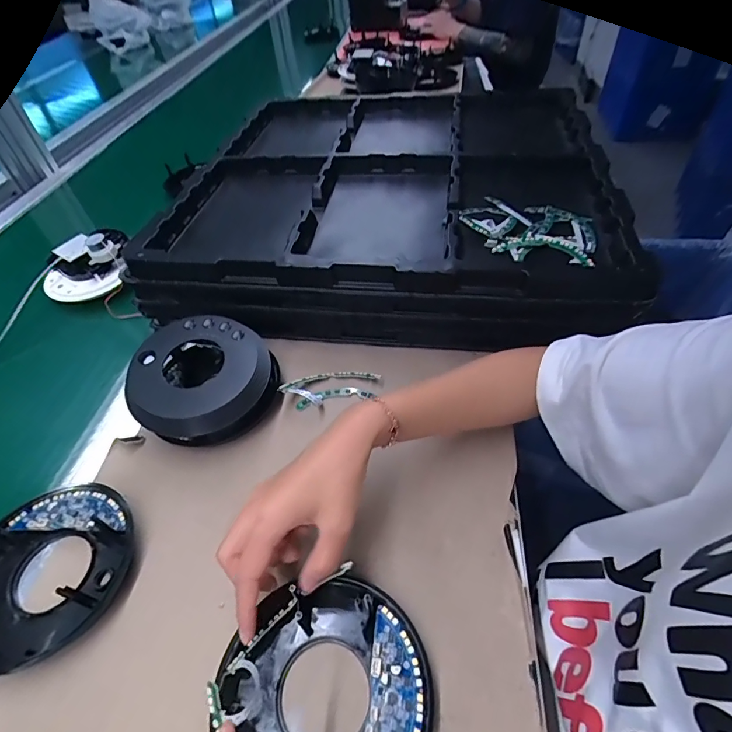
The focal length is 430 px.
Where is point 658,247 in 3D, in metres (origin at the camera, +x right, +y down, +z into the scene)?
(0.549, -0.222, 0.806)

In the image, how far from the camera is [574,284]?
15.09 inches

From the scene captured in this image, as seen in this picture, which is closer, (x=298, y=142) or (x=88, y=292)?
(x=88, y=292)

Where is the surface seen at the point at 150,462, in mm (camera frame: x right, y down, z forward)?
(-193, 86, 384)

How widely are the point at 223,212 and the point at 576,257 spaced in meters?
0.419

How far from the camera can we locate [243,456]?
1.277ft

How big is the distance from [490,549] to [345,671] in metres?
0.131

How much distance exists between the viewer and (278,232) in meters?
0.476

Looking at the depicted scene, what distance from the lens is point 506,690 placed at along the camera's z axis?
0.267 meters

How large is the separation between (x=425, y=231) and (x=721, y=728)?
425 mm

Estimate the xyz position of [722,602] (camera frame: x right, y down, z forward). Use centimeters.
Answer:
(17.4, 11.6, 21.0)

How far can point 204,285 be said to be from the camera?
44.5 centimetres

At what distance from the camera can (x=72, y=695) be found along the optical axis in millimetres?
276

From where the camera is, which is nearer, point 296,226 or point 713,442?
point 713,442

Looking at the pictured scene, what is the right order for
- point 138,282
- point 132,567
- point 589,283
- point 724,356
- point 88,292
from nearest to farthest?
point 724,356 < point 132,567 < point 589,283 < point 138,282 < point 88,292

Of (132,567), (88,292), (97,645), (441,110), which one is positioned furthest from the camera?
(441,110)

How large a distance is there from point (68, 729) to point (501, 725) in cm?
26.4

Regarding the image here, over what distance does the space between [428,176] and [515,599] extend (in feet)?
1.544

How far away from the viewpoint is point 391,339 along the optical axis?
465 millimetres

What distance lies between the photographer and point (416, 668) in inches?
10.48

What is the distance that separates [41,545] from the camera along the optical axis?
0.343 meters

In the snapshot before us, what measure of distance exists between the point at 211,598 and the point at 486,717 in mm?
198

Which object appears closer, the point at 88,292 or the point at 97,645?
the point at 97,645
